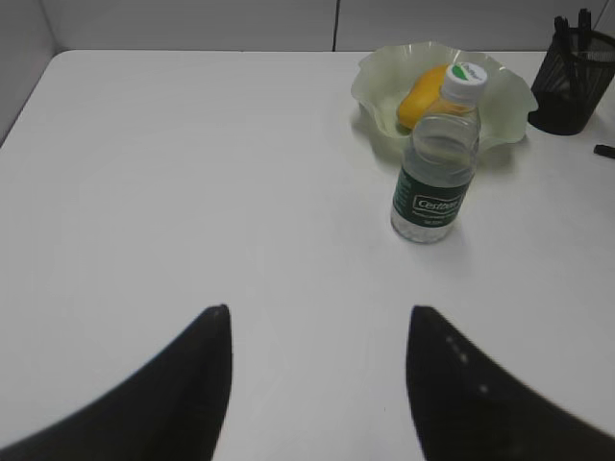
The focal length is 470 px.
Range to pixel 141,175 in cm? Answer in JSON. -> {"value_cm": 50.1}
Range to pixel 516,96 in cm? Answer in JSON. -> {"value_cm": 56.0}
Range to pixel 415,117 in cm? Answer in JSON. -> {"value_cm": 54.6}
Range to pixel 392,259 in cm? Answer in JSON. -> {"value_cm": 43.9}
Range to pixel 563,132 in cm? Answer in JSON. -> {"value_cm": 58.4}
